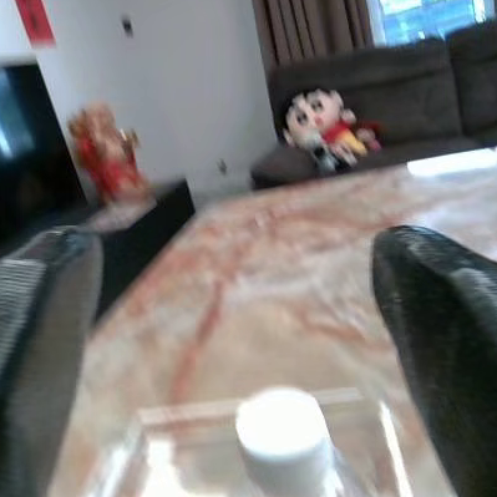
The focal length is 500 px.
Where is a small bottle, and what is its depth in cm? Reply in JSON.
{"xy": [297, 468], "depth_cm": 14.7}
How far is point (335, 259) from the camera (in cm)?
57.3
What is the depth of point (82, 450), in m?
0.374
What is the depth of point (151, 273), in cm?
70.4
